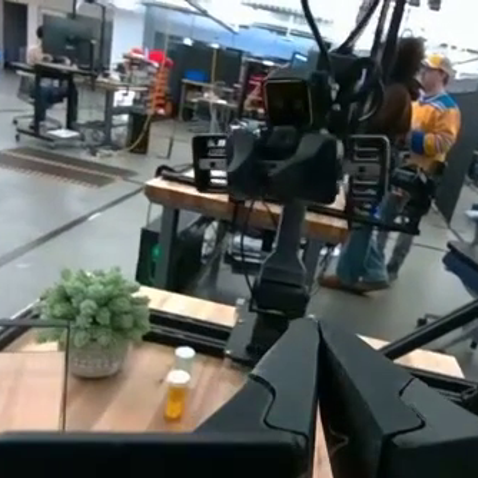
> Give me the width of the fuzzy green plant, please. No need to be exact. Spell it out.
Fourteen centimetres
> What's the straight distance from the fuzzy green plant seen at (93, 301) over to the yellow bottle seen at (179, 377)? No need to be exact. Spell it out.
Fifteen centimetres
